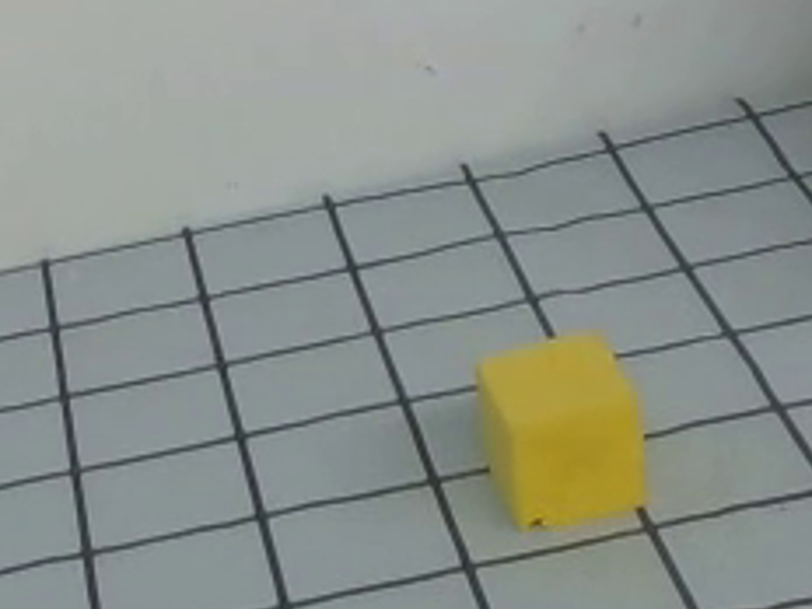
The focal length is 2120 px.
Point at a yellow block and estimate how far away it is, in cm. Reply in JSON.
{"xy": [565, 439], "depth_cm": 53.4}
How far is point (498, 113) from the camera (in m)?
0.71
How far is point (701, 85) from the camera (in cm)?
72.1
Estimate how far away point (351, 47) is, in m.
0.68
